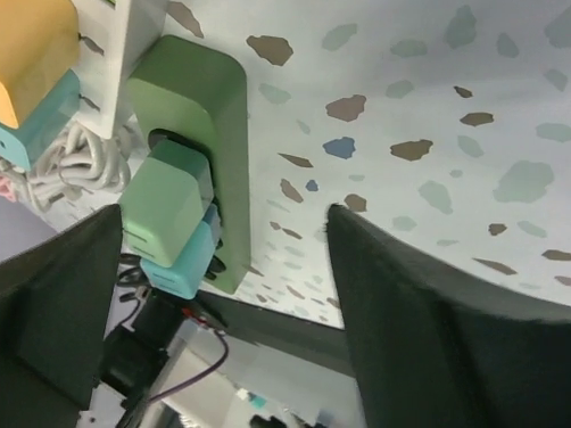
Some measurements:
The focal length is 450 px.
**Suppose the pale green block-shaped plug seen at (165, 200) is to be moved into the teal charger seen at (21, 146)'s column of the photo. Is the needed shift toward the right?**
no

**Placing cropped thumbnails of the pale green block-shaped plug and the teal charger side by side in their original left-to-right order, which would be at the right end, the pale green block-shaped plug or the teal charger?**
the pale green block-shaped plug

